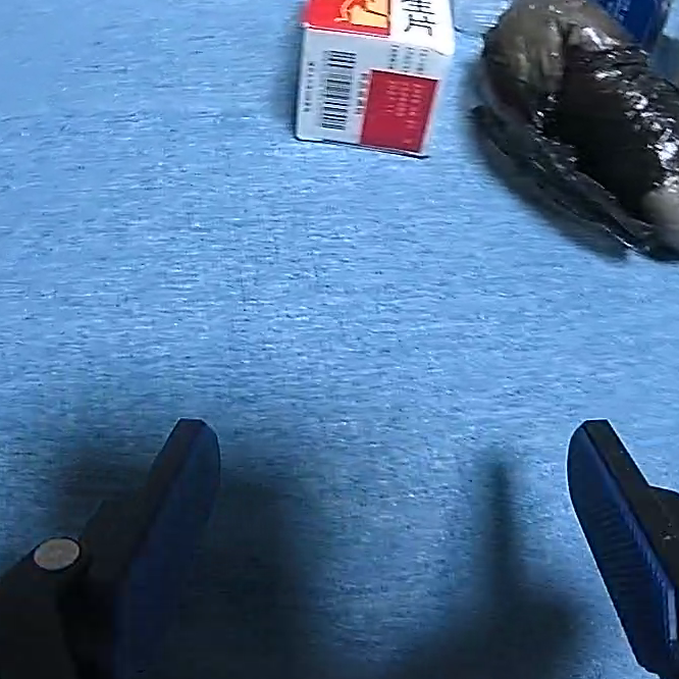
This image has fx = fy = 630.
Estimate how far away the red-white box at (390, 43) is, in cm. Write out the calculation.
Actual size ≈ 4.6 cm
Edge pixels: (303, 32), (452, 52)
Size in pixels = sqrt((452 - 303)^2 + (52 - 32)^2) = 150 px
Distance from the camera = focal length * actual size / size in pixels = 630 * 4.6 / 150 = 19.3 cm
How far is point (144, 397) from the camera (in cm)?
14.8
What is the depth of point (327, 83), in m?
0.193
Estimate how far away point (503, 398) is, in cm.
16.7
